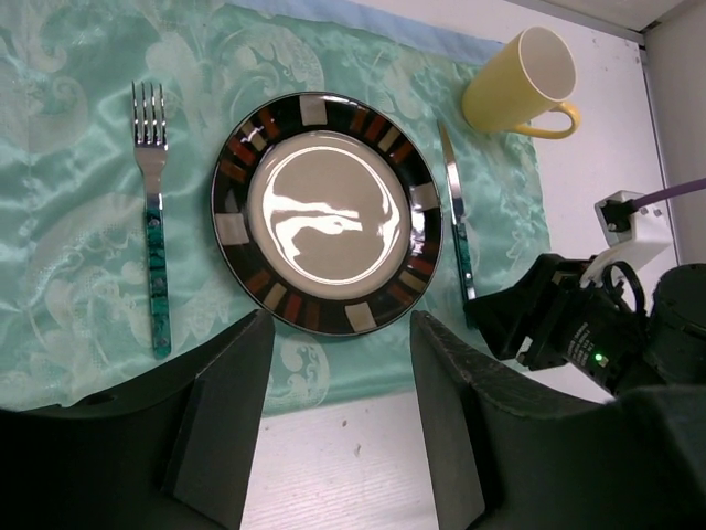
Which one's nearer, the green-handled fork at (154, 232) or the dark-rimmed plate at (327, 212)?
the green-handled fork
